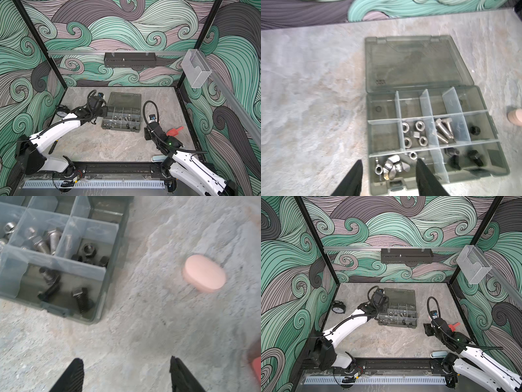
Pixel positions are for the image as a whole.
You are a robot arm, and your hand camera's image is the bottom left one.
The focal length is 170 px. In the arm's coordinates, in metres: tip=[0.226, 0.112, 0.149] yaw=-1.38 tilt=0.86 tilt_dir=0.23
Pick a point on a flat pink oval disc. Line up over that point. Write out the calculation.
Flat pink oval disc: pixel (203, 276)
Spot straight below the gripper: (127, 355)
Error right in the picture ≈ 0.110 m
Error up in the picture ≈ 0.096 m
Picture right, in the arm's axes = (cos(yaw), sin(yaw)) = (cos(-1.38), sin(-1.38)) = (0.190, -0.982)
Picture up, in the arm's axes = (-sin(yaw), cos(yaw)) = (0.982, 0.190)
Move = error right · picture right + error up · picture up = 0.110 · (0.190, -0.982) + 0.096 · (0.982, 0.190) = (0.115, -0.090) m
New position = tip + move = (0.226, 0.112) + (0.115, -0.090) = (0.341, 0.022) m
Distance to move = √(0.115² + (-0.090)²) = 0.146 m
Lined up already (within 0.02 m)? 0.146 ≥ 0.02, so no
